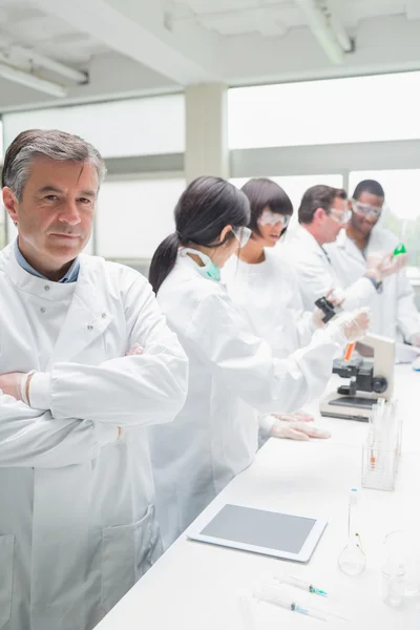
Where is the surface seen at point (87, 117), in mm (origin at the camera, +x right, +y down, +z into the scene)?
(-1261, -2040, 5867)

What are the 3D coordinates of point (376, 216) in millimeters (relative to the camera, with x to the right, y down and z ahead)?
(1162, -686, 3975)

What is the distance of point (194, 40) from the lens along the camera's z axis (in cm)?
444

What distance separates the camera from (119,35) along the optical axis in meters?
3.86

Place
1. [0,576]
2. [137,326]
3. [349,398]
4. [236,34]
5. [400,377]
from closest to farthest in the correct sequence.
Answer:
[0,576]
[137,326]
[349,398]
[400,377]
[236,34]

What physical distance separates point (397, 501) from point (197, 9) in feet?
12.7

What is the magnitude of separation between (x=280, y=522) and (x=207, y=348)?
52 centimetres

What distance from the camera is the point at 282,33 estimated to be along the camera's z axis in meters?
4.60

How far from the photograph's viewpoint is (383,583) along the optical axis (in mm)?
1152

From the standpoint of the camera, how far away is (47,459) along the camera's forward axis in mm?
1251

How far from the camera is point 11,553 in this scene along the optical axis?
1295 mm

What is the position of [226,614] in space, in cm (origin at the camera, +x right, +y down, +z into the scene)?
(3, 57, 108)

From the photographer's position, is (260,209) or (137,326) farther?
(260,209)

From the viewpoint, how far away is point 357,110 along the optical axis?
4.79 meters

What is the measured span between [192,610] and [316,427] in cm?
117

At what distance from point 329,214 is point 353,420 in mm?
1583

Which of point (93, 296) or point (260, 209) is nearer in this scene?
point (93, 296)

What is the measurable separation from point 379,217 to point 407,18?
5.30ft

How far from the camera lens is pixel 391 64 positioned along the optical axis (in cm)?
444

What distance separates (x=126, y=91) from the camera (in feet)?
17.6

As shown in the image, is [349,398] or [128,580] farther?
[349,398]

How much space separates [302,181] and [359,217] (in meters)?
1.23

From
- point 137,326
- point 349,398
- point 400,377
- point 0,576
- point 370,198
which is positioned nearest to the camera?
point 0,576
